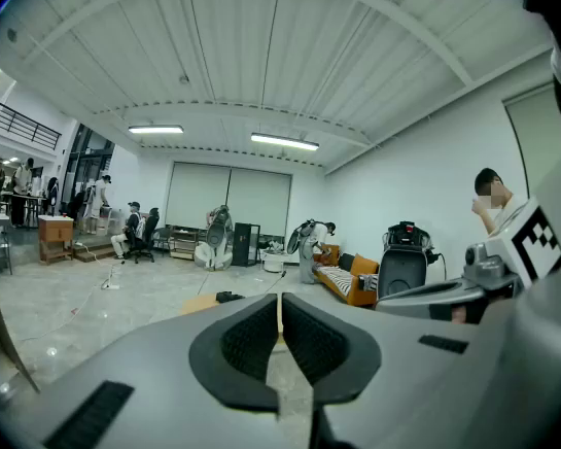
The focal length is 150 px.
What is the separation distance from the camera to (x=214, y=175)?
13.115 feet

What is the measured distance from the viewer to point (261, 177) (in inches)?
167.15

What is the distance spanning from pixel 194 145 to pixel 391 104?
422.5 centimetres

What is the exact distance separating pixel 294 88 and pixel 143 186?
14.381 feet

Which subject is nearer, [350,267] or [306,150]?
[350,267]

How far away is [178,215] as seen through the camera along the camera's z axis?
3813mm

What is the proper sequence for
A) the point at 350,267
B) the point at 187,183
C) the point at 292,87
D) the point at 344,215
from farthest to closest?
the point at 187,183, the point at 344,215, the point at 350,267, the point at 292,87

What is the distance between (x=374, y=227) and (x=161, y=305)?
3.285 meters

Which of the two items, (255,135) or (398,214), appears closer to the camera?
(398,214)

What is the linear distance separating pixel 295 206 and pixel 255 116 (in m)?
2.592

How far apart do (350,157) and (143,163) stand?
535.4 cm

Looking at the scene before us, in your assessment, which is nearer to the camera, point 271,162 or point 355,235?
point 355,235

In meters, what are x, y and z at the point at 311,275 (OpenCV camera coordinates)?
(0.583, 0.967, 2.836)

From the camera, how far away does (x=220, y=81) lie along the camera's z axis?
1.497 m

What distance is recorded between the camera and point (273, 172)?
427.2cm

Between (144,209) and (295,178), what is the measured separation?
4274mm

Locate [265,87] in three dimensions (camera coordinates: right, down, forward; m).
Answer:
(-0.197, -1.786, 1.609)

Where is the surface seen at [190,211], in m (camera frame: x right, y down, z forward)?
(-2.443, -0.344, 3.883)

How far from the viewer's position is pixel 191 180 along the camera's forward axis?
12.706ft

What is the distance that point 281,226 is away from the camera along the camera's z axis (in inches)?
172.05

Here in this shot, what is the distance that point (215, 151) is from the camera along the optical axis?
375.2cm

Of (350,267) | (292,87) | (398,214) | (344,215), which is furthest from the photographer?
(344,215)

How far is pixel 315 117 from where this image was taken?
2151 millimetres
